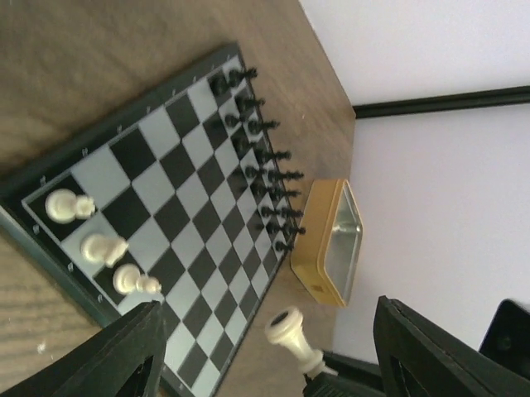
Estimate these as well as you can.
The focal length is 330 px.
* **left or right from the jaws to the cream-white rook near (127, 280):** Left.
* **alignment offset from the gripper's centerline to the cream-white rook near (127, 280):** Left: 3.9 inches; down: 2.9 inches.
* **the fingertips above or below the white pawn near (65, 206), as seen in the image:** Below.
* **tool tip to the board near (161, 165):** 7.8 inches.
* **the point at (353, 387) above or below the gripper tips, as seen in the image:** Below.
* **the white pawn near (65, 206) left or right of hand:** Left.
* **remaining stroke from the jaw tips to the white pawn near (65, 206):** 3.8 inches.
